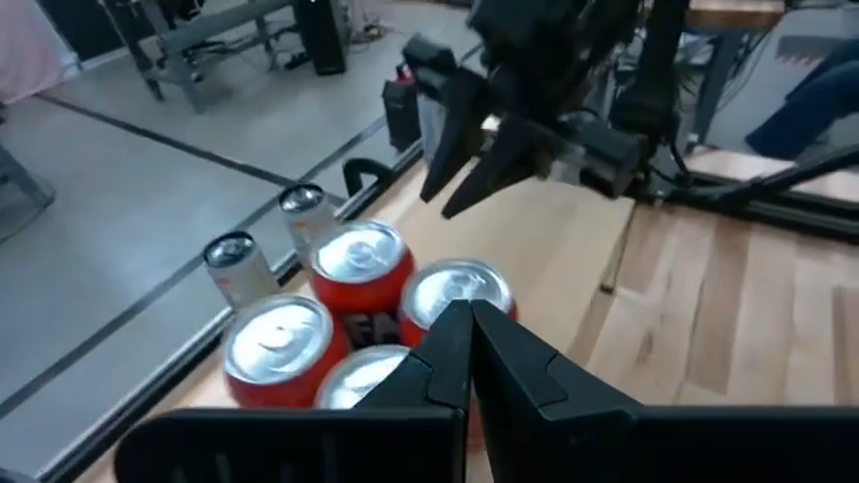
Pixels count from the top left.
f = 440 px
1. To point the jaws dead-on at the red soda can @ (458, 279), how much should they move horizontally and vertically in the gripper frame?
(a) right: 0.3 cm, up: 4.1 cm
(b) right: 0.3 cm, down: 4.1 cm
(b) right: 0.3 cm, down: 4.1 cm
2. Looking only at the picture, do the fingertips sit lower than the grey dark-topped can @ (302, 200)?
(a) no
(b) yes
(b) yes
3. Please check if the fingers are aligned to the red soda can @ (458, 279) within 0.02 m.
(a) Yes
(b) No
(b) No
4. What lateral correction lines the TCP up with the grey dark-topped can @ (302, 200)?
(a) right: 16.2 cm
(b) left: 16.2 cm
(b) left: 16.2 cm
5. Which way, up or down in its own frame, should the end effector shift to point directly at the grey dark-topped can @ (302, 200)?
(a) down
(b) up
(a) down
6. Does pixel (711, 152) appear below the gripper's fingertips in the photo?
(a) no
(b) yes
(a) no
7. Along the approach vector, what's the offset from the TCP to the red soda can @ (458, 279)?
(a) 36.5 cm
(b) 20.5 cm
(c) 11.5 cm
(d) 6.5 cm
(c) 11.5 cm
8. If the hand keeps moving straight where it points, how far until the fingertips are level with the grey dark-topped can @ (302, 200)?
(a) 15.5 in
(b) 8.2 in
(a) 15.5 in
